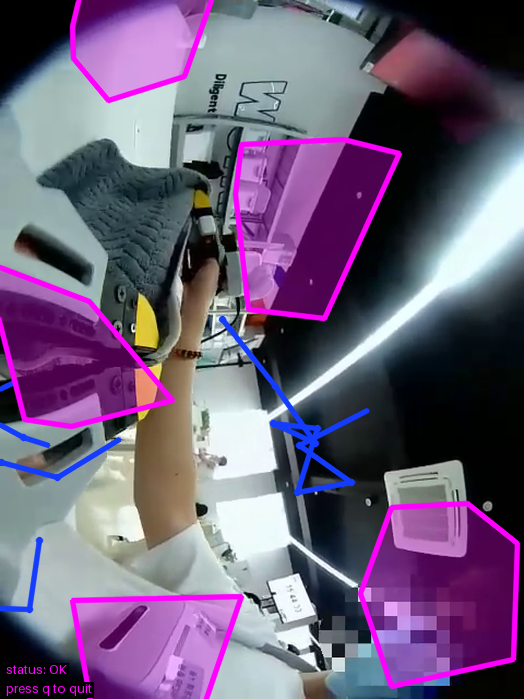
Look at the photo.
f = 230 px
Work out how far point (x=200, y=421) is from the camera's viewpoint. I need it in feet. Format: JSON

{"estimate_ft": 11.7}

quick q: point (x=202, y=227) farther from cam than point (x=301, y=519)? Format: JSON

{"estimate": false}

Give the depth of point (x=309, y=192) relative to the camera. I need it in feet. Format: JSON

{"estimate_ft": 8.5}

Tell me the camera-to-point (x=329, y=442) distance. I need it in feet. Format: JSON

{"estimate_ft": 11.8}

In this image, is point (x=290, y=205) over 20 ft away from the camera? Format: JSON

{"estimate": false}

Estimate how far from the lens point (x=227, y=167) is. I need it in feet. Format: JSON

{"estimate_ft": 6.8}

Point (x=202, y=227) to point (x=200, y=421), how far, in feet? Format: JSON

{"estimate_ft": 12.0}

